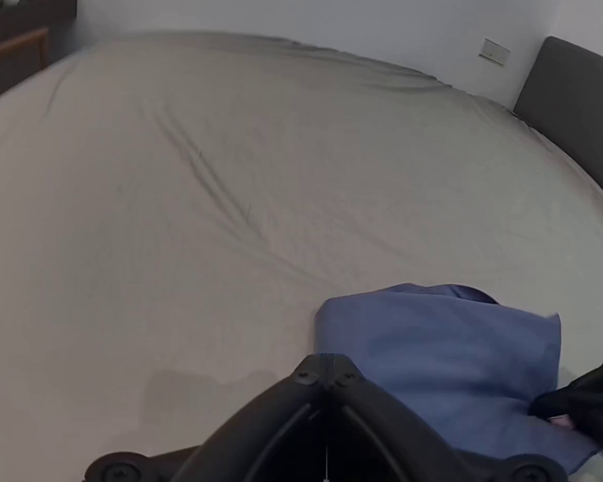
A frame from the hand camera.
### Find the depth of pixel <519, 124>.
Around 1.019 m.

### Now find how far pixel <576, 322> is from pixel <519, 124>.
Estimated: 1.174 m.

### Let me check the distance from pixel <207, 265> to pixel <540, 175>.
I get 0.815 m.

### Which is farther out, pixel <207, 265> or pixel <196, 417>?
That's pixel <207, 265>.

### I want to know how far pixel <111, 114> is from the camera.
Around 0.394 m.

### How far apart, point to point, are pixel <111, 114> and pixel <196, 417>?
approx 0.465 m

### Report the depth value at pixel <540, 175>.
Approximately 0.595 m.

